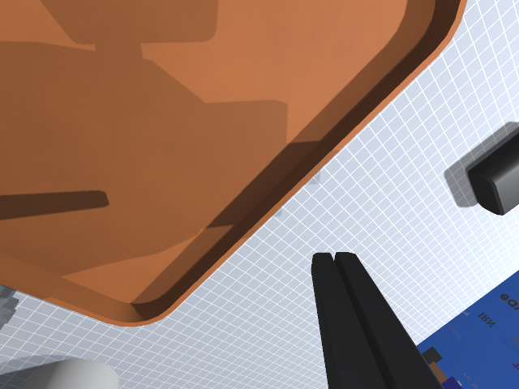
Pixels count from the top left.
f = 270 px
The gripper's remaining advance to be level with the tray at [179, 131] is 5 cm.
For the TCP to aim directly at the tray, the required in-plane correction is 6 cm left and 3 cm up.
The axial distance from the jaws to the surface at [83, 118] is 5 cm.
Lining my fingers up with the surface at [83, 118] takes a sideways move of 10 cm left.
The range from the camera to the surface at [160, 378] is 21 cm.
